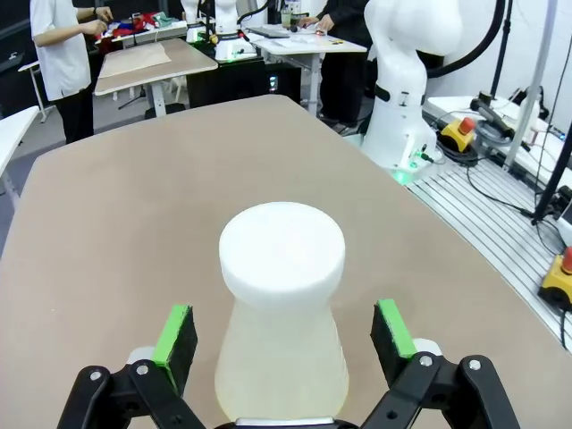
How much more remote from the camera is the surface at (x=79, y=340) than the flask at (x=281, y=305)? Tell me briefly.
The surface at (x=79, y=340) sits 14.7 centimeters further back.
By what amount is the surface at (x=272, y=83) deeper than the surface at (x=355, y=388)? Tell me briefly.
214.8 centimeters behind.
What's the range from the camera to the surface at (x=66, y=41)? Tell me briefly.
Maybe 109.6 centimeters.
From this vantage point, how far off is the surface at (x=507, y=327)? Tell me briefly.
Estimated at 27.0 centimeters.
At what distance from the camera does the surface at (x=83, y=340) appear? Tell me briefly.
26.1 centimeters, roughly.
Would you say the surface at (x=221, y=141) sits under 130 centimeters away from the camera? Yes or no?
yes
